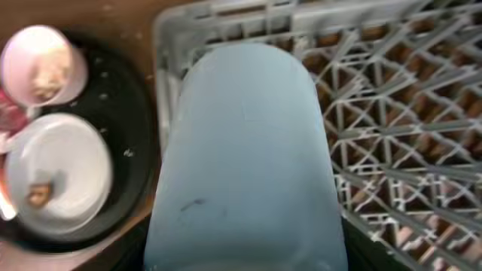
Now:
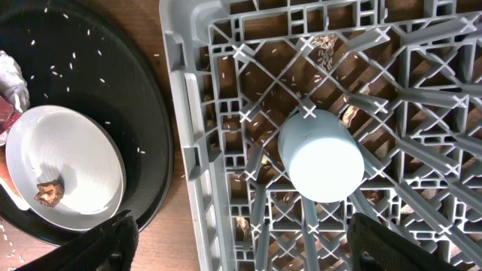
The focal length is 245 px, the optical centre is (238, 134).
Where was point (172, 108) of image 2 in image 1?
[159, 117]
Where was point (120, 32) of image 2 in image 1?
[124, 60]
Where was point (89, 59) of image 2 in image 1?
[97, 80]
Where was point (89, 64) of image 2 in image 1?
[96, 83]
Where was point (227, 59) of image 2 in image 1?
hidden
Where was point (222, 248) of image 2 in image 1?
hidden
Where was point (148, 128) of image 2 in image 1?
[138, 133]
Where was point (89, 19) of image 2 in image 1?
[103, 51]
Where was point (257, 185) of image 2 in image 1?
hidden
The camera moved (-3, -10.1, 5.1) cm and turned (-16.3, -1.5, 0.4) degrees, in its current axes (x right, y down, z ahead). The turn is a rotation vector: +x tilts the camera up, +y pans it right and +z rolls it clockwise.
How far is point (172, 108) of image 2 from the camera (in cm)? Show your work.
In image 1: (159, 117)
Lens distortion: small
Corrected for the turn = (159, 117) rotated by (16.3, 1.5, -0.4) degrees = (161, 45)
Parallax in y = 45 - 108 = -63 px
Pixels from centre = 45 - 134 = -89 px
Depth = (focal length * move down - pixels from centre * move ahead) / parallax = (245 * (-10.1) - (-89) * 5.1) / (-63) = (-2474.5 - (-453.9)) / (-63) = -2020.6 / (-63) = 32.1 cm
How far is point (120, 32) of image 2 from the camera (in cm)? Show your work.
In image 1: (124, 60)
Lens distortion: small
Corrected for the turn = (124, 60) rotated by (16.3, 1.5, -0.4) degrees = (116, -23)
Parallax in y = -23 - 32 = -55 px
Pixels from centre = -23 - 134 = -157 px
Depth = (focal length * move down - pixels from centre * move ahead) / parallax = (245 * (-10.1) - (-157) * 5.1) / (-55) = (-2474.5 - (-800.7)) / (-55) = -1673.8 / (-55) = 30.4 cm
